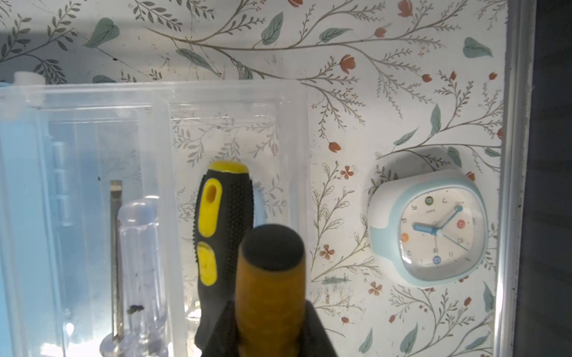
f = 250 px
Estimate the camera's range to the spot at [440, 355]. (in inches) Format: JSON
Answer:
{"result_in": 10.8}
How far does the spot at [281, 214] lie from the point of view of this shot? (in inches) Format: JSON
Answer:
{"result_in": 9.4}
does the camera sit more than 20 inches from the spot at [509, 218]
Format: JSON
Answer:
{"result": false}
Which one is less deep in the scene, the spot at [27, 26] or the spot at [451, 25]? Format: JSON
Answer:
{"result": "spot at [27, 26]"}
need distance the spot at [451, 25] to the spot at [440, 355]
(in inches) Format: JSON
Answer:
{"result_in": 12.5}
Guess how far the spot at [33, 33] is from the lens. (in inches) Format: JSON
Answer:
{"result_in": 7.6}
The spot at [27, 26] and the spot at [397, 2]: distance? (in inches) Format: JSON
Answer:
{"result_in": 13.0}
